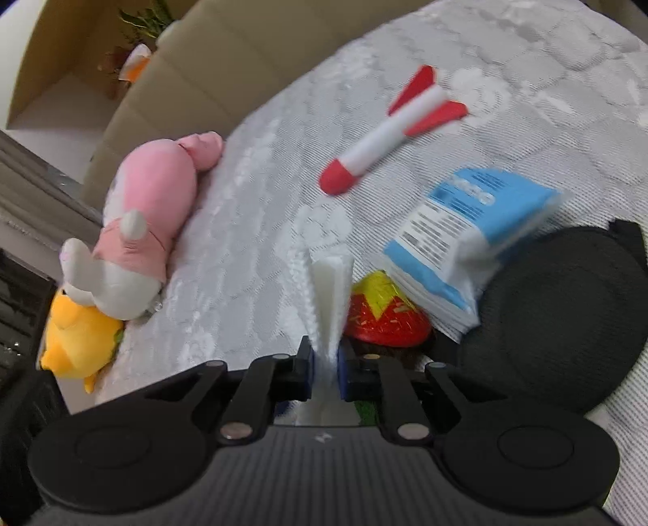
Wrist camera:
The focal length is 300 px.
- At which pixel can you see the white tissue, and how far away, in cm?
- (330, 291), 13.9 centimeters
- Less than 2 centimeters from the camera: is that where the spot at pixel (492, 482) is?
- No
- Work out whether the spot at pixel (532, 390) or the spot at pixel (111, 465) is the more distant one.
- The spot at pixel (532, 390)
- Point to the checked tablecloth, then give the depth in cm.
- No checked tablecloth in this image
